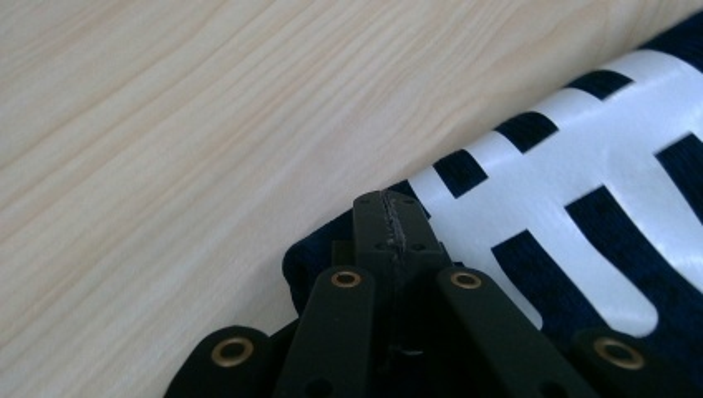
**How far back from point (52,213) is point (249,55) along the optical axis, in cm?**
2.5cm

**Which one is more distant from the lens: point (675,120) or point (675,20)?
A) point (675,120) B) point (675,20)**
B) point (675,20)

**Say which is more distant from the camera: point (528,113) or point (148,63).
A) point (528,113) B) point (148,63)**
B) point (148,63)

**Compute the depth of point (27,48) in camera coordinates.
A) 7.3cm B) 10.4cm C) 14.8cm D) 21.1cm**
C) 14.8cm

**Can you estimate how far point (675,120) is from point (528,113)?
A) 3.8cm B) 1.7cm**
A) 3.8cm

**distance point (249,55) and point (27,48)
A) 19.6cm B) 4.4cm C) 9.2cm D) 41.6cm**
C) 9.2cm

